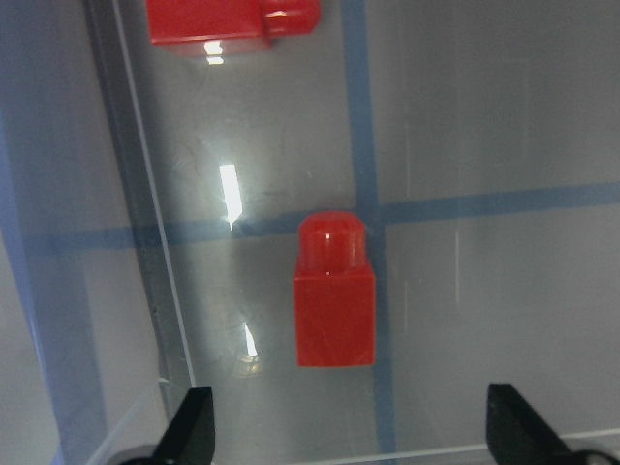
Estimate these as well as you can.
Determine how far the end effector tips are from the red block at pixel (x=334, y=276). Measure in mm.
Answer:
43 mm
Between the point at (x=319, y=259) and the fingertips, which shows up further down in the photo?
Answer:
the fingertips
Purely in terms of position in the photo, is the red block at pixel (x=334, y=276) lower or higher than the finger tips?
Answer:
higher
